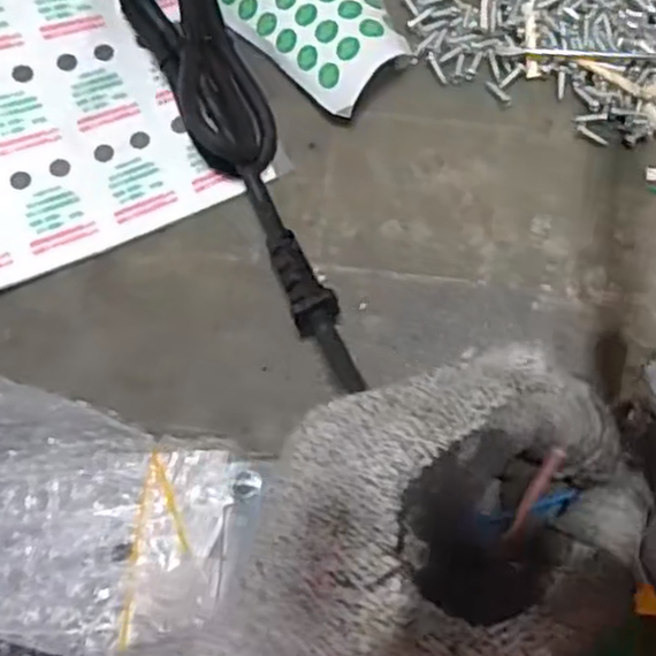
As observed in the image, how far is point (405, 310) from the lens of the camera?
1.000ft

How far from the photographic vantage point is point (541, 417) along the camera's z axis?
0.172 metres

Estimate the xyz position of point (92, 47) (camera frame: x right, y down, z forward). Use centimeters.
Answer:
(-9.5, -11.6, 33.1)

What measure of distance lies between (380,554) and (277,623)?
28 mm

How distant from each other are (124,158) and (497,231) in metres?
0.152

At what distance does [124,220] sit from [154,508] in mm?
113

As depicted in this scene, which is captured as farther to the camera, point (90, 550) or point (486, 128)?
point (486, 128)

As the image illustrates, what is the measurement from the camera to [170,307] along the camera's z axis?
31.5cm

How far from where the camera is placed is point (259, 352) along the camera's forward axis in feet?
1.004

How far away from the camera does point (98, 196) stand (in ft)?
1.055

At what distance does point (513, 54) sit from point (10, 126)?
0.202 metres

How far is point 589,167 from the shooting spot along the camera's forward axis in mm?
304

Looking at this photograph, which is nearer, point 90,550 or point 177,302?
point 90,550

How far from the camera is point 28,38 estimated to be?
1.074 feet

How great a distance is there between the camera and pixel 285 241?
0.964 feet

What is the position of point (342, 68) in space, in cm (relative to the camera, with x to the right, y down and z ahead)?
(0.6, -10.2, 30.2)

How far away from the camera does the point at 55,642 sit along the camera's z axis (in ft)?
0.897

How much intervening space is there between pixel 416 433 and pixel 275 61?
20.3cm

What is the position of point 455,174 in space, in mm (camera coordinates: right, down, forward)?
(52, -62, 310)

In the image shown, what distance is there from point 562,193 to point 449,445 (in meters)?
0.171
